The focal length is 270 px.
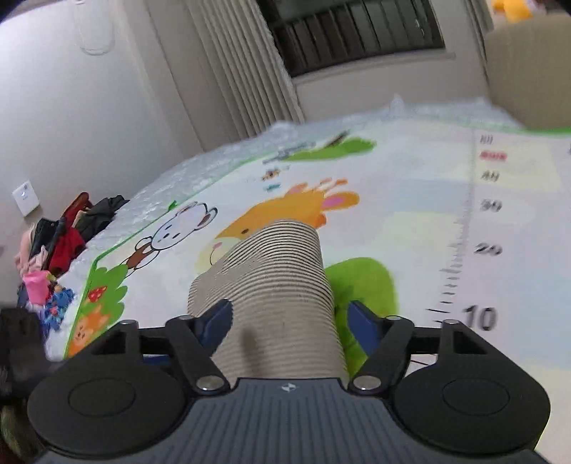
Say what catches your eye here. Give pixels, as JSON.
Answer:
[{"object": "garment", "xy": [275, 271]}]

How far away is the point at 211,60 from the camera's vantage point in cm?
189.0

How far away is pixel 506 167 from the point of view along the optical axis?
336 mm

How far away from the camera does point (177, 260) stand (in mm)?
456

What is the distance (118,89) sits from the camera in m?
1.310

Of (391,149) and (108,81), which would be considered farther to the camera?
(108,81)

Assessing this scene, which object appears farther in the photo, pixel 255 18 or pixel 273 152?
pixel 255 18

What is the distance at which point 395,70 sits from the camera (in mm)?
1511

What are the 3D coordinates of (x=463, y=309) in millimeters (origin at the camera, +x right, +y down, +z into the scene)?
(151, 58, 188)

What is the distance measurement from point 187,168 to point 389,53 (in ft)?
5.516

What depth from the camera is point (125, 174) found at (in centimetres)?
147.0

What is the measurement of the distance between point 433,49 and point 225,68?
1.721 meters

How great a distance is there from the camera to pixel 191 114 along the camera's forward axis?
6.185 ft

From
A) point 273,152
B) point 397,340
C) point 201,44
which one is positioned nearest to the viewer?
point 397,340

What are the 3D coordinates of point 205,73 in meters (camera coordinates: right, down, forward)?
(-0.746, -1.526, 1.945)

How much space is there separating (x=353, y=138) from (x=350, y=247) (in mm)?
516

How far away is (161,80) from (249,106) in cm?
80.5

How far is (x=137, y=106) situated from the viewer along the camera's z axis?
1470mm
